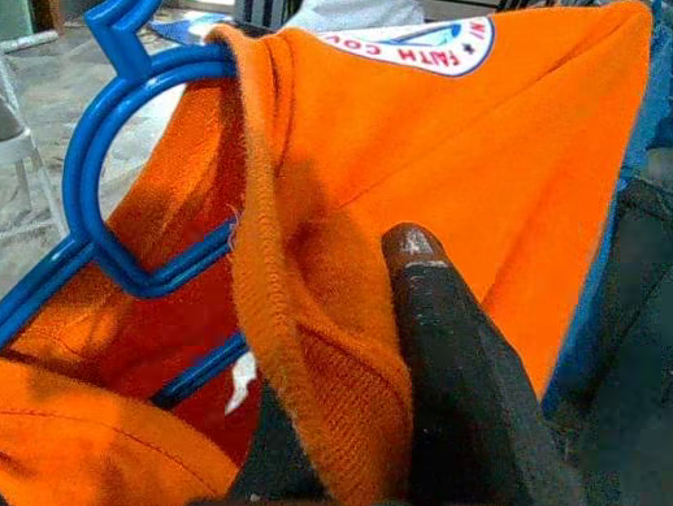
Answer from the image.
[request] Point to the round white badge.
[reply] (x=413, y=44)
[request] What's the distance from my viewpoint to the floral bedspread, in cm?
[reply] No floral bedspread in this image
